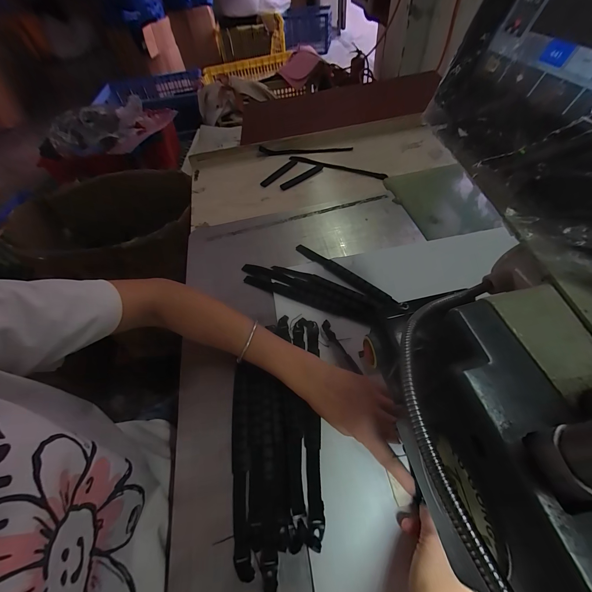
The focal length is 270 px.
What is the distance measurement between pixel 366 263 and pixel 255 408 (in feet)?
0.91

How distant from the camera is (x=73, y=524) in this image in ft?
0.70

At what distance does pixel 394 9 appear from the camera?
2.00m

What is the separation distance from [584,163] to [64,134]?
1.30 metres

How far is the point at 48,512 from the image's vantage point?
0.616ft

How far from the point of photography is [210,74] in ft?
6.25

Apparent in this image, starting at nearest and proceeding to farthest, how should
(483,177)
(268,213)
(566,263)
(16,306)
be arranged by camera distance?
(566,263) < (483,177) < (16,306) < (268,213)

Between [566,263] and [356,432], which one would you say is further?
[356,432]

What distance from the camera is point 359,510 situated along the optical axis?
0.850 feet

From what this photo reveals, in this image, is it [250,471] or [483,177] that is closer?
[483,177]

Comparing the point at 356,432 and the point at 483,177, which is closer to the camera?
the point at 483,177

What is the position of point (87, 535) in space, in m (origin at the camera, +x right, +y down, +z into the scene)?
(-0.172, 0.199, 0.227)

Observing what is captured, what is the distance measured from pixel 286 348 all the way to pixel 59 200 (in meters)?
0.74

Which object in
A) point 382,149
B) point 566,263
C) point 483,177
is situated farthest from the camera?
point 382,149

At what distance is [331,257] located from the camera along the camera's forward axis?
462 mm

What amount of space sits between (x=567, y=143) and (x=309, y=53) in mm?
2591

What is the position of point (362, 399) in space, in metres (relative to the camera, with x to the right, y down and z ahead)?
(0.067, 0.105, 0.277)

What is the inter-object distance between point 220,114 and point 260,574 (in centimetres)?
188.6

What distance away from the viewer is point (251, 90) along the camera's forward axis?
4.858 feet

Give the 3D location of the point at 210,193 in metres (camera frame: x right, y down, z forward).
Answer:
(-0.185, -0.221, 0.592)

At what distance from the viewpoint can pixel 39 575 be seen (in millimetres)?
170

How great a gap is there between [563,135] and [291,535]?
35.2cm

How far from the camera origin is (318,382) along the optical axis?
29.5 cm
